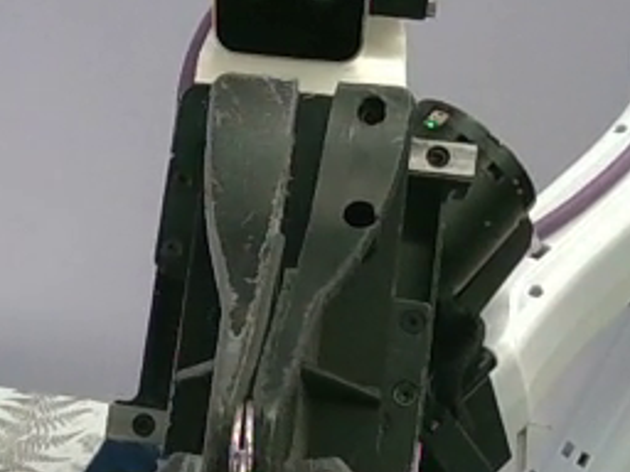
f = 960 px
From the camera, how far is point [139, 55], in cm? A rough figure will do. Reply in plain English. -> Close to 79 cm.
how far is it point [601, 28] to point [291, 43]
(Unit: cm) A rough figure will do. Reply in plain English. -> Estimated: 51 cm.
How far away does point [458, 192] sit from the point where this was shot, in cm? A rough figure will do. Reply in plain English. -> Maybe 26 cm.
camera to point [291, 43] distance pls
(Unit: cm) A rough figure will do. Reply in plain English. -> About 27 cm.
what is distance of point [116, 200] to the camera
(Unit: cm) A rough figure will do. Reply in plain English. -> About 85 cm.
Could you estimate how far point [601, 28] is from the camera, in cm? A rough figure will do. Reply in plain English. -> It's about 72 cm away.
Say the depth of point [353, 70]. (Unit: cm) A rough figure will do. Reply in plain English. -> Maybe 27 cm.
